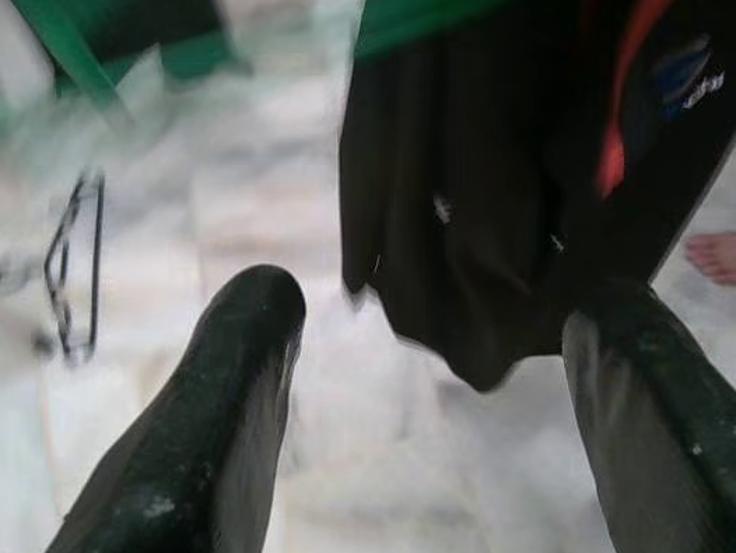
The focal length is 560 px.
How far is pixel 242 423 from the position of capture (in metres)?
0.065

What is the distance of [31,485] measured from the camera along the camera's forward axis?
79.5 cm

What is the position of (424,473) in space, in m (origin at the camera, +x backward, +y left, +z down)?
(-0.746, -0.077, 0.268)

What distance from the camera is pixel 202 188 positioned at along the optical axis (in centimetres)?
98.4

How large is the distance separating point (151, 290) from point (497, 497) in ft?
1.992

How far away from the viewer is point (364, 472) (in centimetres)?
76.5

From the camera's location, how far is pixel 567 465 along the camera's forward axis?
2.368ft

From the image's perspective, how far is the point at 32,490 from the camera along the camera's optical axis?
0.792 m

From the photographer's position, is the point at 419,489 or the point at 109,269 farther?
the point at 109,269

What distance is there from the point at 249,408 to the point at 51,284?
98.9cm

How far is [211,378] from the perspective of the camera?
2.61 inches

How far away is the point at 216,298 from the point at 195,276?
0.850m

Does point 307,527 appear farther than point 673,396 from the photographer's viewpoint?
Yes

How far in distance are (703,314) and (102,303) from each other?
940 mm

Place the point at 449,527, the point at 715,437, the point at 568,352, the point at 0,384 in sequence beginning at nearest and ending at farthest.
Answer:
the point at 715,437 < the point at 568,352 < the point at 449,527 < the point at 0,384

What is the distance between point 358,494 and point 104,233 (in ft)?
1.983

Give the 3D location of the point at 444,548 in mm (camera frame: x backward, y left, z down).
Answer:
(-692, -97, 345)

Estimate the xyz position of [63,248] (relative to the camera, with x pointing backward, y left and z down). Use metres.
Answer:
(-0.954, 0.507, -0.046)

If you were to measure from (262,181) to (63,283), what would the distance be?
36.1cm

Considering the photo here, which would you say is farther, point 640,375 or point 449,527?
point 449,527

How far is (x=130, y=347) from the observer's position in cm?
86.2

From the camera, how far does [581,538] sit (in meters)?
0.676

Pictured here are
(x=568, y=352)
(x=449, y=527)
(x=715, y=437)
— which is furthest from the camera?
(x=449, y=527)
